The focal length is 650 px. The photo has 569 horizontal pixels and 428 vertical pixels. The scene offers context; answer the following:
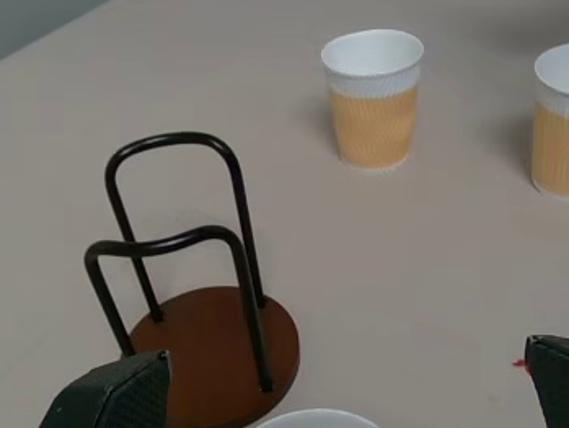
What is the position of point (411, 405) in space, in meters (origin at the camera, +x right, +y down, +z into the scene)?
(0.066, 0.099, 0.325)

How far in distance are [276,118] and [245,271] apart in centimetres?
28.7

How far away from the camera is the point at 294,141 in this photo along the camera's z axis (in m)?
0.52

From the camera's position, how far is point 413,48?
1.505 feet

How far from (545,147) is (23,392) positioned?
35.3cm

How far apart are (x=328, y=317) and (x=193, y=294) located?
8.2 centimetres

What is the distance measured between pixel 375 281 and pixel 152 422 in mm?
316

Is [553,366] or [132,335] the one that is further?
[132,335]

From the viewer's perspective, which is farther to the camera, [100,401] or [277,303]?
[277,303]

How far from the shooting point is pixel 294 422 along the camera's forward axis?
0.749ft

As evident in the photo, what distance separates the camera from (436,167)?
478mm

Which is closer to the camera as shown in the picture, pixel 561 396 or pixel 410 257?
pixel 561 396

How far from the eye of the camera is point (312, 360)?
0.36m

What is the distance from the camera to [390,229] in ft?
1.42

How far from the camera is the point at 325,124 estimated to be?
531mm

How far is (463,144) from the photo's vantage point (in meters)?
0.49

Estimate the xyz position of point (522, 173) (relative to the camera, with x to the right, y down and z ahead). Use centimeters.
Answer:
(16.7, -2.7, 45.9)

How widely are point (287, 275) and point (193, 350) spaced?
87mm

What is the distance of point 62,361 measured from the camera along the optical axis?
1.221ft

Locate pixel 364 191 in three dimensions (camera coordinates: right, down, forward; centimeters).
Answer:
(5.7, -1.5, 46.6)

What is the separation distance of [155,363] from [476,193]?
388 mm
